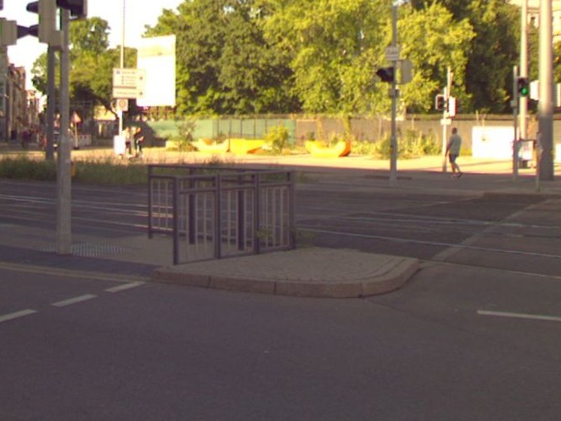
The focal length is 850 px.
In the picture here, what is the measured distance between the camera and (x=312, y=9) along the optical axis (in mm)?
68446

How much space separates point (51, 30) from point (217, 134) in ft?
186

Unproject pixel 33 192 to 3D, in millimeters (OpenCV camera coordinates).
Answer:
(-5302, -355, 17718)

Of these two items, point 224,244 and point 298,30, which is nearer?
point 224,244

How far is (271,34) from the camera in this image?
243 feet

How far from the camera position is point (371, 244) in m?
10.9

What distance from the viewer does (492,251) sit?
10405 millimetres

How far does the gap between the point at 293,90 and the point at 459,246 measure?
67.6 meters

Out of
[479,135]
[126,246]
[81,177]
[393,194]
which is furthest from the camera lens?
[479,135]

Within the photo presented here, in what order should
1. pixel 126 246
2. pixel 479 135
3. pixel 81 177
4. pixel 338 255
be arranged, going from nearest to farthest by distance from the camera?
pixel 338 255, pixel 126 246, pixel 81 177, pixel 479 135

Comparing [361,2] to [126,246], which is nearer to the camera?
[126,246]

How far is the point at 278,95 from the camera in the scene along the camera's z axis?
3105 inches

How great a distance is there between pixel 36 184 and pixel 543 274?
14309 millimetres

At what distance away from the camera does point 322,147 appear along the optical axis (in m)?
54.0

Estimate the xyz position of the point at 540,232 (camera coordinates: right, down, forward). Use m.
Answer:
(3.64, 0.26, 12.80)

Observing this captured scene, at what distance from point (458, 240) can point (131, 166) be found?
15328 millimetres

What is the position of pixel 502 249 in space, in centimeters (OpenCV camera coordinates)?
(260, 43, 1069)

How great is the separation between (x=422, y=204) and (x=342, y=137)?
144 ft

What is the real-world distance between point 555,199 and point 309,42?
186ft

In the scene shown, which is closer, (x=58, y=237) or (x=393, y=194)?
(x=58, y=237)

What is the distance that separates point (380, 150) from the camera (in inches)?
2008

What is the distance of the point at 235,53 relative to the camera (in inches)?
2985

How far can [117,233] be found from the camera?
10.8 meters
